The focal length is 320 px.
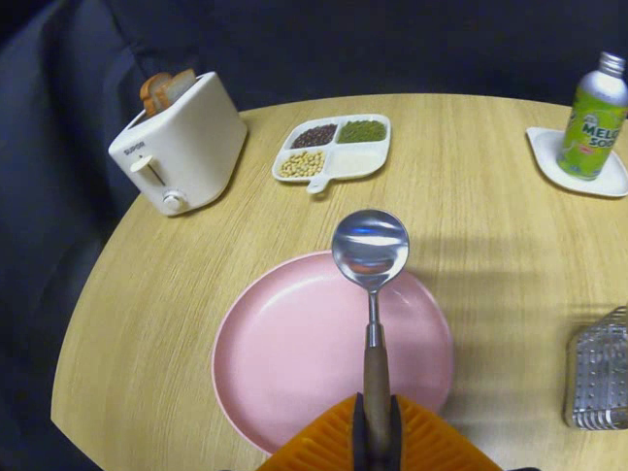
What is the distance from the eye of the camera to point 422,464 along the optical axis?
68 millimetres

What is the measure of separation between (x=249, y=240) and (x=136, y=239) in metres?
0.239

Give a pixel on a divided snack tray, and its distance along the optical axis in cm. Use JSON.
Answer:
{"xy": [333, 150], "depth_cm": 42.2}

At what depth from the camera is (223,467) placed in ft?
0.691

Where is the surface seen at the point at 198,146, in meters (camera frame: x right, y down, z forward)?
(-0.156, -0.136, 0.388)

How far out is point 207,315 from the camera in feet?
1.065

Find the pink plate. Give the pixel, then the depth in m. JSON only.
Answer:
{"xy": [292, 353], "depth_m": 0.257}

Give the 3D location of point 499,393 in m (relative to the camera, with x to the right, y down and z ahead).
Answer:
(0.137, 0.138, 0.183)

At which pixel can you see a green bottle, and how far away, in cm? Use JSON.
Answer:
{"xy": [596, 118], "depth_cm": 20.8}

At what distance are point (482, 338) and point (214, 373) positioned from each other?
0.229 metres

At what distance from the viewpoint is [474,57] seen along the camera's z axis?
0.467m

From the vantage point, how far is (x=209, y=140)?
1.353 ft

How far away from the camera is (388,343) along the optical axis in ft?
0.775

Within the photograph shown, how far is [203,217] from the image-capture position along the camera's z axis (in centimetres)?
43.9

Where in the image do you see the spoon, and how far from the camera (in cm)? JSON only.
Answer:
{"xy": [371, 249], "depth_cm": 17.0}

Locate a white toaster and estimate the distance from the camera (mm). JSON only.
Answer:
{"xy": [181, 154], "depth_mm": 371}

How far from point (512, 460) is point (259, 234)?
365mm

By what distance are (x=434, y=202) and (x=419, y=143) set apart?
0.135m

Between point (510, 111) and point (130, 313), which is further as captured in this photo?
point (510, 111)

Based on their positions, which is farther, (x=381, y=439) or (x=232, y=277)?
(x=232, y=277)

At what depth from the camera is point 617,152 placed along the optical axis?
0.289 m

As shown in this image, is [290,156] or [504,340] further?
[290,156]
